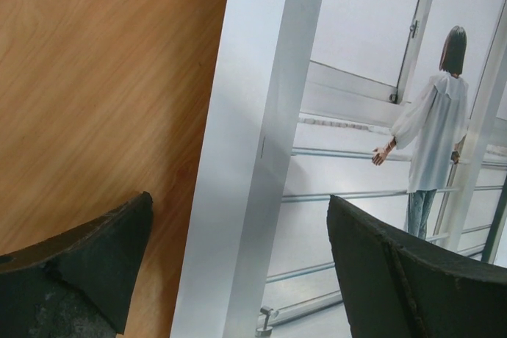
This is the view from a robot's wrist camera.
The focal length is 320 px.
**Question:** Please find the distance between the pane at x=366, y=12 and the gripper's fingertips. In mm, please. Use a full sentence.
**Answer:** Measured at the fingertips, my distance to the pane at x=366, y=12 is 116 mm.

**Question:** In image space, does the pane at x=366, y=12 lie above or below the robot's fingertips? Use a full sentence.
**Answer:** The pane at x=366, y=12 appears above the robot's fingertips in the image.

